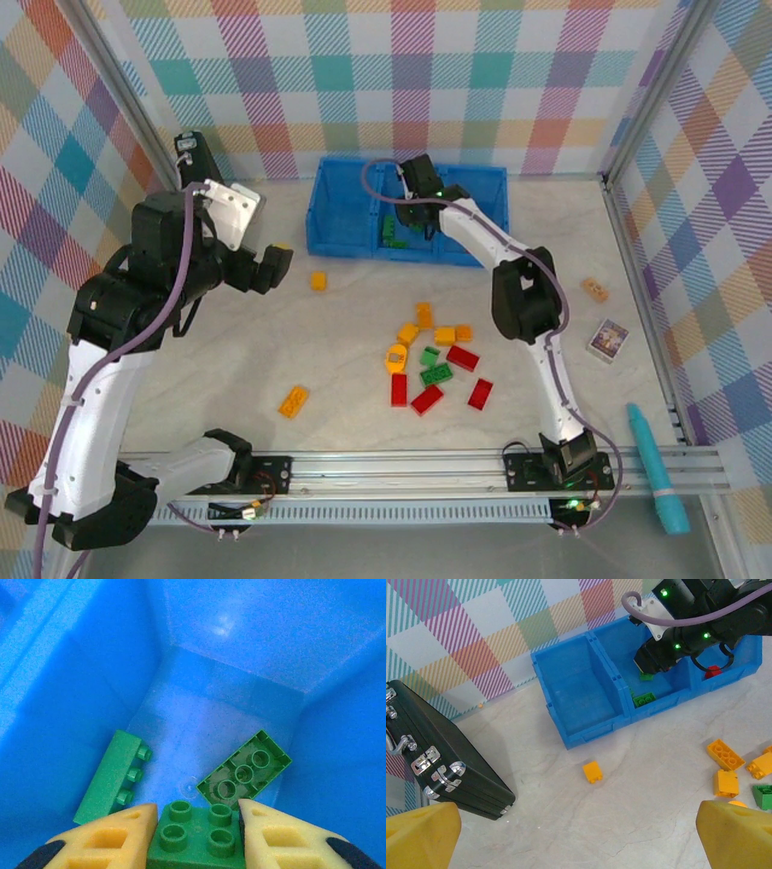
The black latched case located at <441, 754> is located 32.1 centimetres from the end effector's fingertips.
